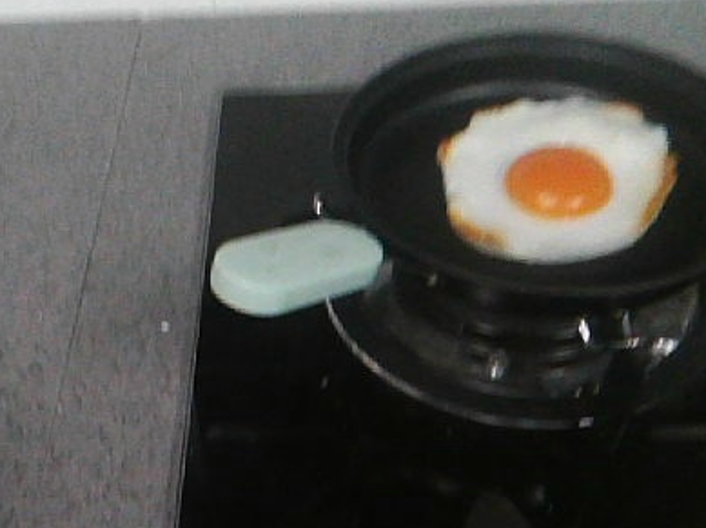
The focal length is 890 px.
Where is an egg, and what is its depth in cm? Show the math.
Location: (559, 180)
Opposite edges: (445, 188), (675, 172)
Size in pixels = sqrt((675 - 445)^2 + (188 - 172)^2) = 231 px
Physical size: about 9.0 cm
Distance = focal length * physical size / size in pixels = 890 * 9.0 / 231 = 34.7 cm
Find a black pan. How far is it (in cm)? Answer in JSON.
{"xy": [394, 126], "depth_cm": 38.5}
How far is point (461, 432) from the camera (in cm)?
36.6
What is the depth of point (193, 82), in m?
0.547
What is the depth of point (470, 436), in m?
0.364
